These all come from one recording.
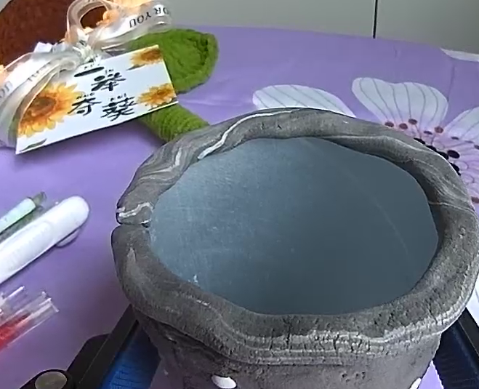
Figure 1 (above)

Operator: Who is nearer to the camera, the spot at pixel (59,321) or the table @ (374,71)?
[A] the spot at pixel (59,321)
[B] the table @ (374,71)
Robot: A
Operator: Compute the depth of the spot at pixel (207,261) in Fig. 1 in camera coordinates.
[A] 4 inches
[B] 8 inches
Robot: A
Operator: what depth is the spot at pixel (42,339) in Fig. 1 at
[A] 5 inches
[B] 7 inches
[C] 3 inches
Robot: B
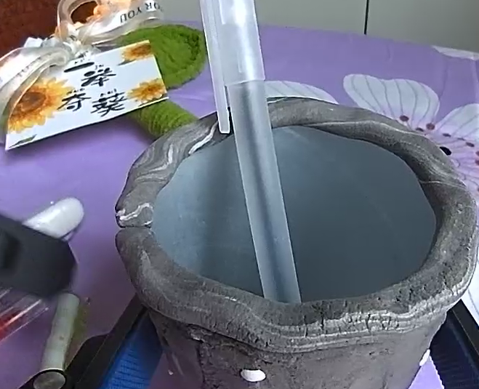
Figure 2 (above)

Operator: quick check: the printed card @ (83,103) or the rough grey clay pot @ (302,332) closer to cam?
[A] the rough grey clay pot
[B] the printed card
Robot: A
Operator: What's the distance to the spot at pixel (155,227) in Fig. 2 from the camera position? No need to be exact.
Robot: 3 inches
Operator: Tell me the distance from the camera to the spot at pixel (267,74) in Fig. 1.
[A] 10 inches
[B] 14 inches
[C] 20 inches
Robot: B
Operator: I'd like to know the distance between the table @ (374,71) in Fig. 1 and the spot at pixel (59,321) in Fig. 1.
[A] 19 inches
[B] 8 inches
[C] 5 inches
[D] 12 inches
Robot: D
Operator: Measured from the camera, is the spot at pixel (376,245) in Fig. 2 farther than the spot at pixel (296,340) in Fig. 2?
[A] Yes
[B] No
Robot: A
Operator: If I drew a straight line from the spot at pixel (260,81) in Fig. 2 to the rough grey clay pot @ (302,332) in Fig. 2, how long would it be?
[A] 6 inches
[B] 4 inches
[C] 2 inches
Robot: C
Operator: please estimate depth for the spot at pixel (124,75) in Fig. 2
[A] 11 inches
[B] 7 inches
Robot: A
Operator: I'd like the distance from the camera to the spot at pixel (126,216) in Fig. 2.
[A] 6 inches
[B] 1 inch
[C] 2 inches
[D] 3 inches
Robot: D
